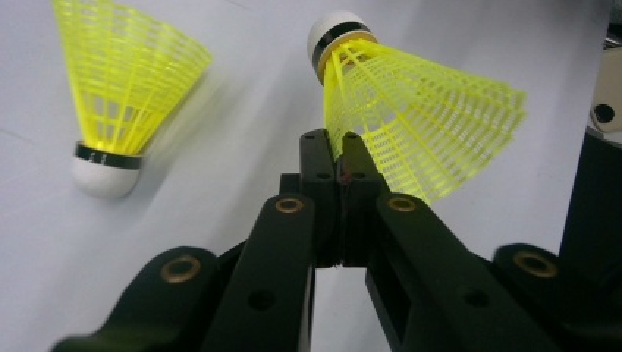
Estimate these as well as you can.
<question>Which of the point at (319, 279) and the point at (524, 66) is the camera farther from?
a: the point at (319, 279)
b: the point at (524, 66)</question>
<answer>b</answer>
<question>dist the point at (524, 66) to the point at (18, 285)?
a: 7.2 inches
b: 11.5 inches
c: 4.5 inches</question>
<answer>b</answer>
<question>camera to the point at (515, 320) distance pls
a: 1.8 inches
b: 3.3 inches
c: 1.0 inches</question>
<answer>a</answer>
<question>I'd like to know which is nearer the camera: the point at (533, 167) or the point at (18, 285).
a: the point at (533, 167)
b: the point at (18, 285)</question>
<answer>b</answer>
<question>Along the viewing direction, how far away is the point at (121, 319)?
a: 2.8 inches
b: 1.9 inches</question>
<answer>b</answer>
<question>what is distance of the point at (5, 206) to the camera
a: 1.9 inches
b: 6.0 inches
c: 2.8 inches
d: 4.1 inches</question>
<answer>b</answer>
